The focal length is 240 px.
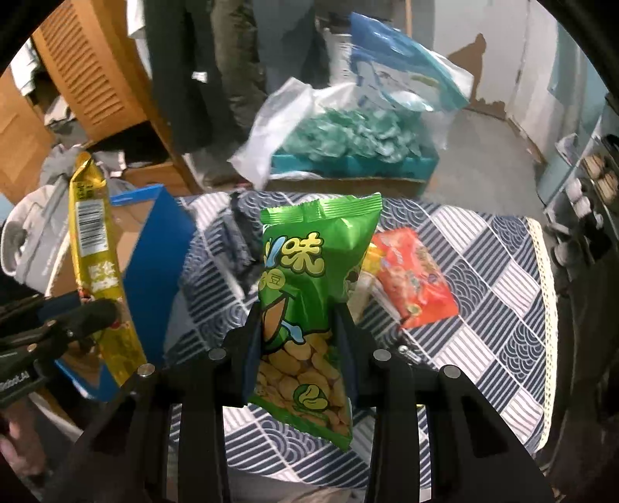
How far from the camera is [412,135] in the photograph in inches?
14.11

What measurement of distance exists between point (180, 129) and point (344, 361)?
0.622 meters

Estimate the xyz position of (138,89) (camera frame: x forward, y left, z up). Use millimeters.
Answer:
(473, 489, 488)

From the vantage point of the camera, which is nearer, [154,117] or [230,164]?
[154,117]

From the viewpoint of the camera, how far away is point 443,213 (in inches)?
12.28

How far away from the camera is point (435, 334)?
0.259 metres

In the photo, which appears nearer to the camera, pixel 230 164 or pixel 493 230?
pixel 493 230

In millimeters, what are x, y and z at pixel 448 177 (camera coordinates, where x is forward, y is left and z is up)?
(826, -621, 306)

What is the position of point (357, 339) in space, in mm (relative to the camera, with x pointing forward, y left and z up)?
(86, -22, -34)

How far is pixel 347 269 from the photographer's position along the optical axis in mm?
113

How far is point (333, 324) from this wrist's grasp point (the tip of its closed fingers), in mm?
28

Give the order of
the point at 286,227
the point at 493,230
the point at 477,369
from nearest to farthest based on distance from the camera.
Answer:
the point at 286,227, the point at 477,369, the point at 493,230

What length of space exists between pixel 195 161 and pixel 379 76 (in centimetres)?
61.0

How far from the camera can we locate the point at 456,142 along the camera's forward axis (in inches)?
36.26

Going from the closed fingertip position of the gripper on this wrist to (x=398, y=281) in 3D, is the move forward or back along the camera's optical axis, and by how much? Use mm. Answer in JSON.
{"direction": "forward", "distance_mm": 146}

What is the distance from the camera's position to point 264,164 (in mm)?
459

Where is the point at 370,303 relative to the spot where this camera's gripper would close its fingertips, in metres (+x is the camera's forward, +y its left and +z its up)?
(0.165, -0.090, -0.031)

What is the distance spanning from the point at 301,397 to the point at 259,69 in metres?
0.520

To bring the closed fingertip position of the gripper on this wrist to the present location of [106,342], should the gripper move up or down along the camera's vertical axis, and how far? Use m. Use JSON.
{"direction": "down", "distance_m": 0.025}

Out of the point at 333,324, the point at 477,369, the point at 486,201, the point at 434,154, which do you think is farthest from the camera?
the point at 486,201

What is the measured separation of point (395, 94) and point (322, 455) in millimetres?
506

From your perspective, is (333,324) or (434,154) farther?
(434,154)

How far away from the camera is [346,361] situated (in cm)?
8.3

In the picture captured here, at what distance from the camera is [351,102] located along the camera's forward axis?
0.472m

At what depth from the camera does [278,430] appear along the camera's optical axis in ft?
0.721

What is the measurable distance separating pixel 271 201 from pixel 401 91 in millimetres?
281

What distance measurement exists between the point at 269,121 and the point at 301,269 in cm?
43.1
